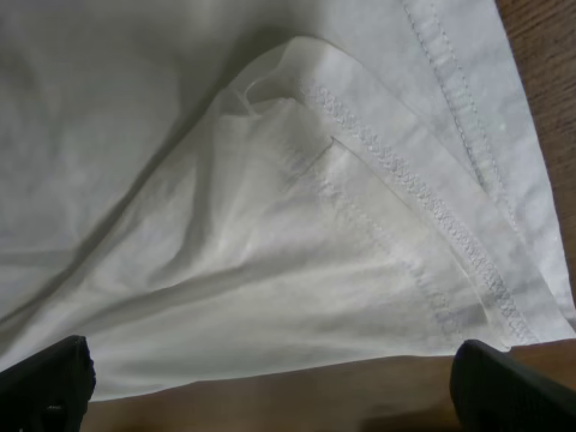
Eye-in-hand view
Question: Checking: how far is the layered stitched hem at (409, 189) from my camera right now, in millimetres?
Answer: 146

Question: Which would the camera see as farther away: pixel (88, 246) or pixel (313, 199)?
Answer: pixel (88, 246)

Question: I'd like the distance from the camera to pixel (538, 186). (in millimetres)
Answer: 134

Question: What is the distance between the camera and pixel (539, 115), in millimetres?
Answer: 121

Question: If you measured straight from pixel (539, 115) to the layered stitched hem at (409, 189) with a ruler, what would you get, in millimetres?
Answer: 45

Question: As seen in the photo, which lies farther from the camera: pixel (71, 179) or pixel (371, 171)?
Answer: pixel (71, 179)

